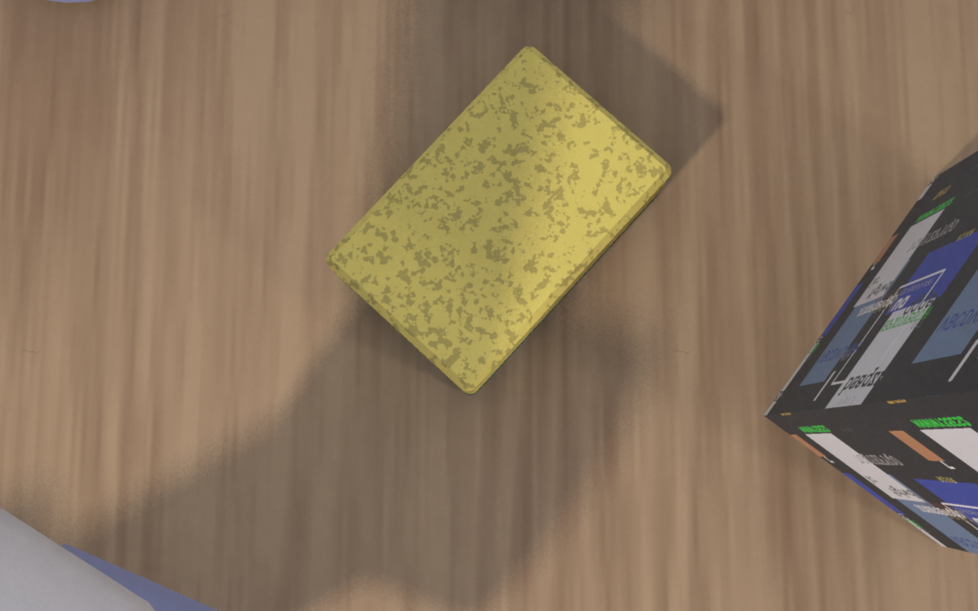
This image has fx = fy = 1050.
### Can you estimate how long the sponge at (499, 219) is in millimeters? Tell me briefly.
Probably 86 mm.

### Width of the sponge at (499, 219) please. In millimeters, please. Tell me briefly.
That'd be about 57 mm.

